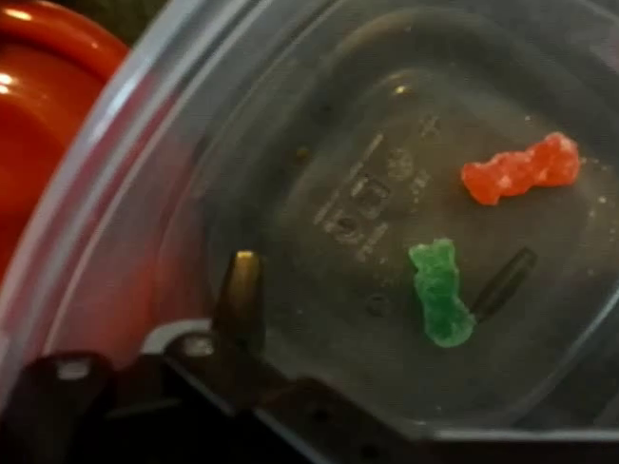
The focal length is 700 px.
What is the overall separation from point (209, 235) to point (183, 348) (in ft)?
0.24

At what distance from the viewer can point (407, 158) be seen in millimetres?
184

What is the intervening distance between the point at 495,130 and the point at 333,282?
6.0cm

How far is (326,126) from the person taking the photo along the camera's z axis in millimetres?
181

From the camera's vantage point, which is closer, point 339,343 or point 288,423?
point 288,423

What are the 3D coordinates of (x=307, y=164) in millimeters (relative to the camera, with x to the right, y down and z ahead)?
(0, -18, 184)

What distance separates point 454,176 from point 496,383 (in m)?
0.06

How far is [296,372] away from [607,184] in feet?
0.33

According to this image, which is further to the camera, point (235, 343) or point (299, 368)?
point (299, 368)

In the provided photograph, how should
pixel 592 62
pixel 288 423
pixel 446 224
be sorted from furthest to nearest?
1. pixel 446 224
2. pixel 592 62
3. pixel 288 423

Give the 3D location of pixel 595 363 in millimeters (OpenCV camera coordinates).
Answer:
(81, 37, 199)

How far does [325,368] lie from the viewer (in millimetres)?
199

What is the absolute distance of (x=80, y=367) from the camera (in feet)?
0.35

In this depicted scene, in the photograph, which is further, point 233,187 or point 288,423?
point 233,187

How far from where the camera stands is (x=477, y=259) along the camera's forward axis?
7.56 inches

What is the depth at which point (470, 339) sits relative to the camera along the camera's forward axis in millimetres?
199

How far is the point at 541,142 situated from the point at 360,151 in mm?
48

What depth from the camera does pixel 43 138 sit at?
172mm

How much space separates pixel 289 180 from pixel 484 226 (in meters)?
0.05

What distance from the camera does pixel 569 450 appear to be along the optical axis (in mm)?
94

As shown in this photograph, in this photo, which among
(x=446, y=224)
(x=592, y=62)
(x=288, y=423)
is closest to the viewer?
(x=288, y=423)

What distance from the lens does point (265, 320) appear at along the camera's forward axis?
0.20m

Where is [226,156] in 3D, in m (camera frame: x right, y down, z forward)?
(-0.021, -0.019, 0.178)
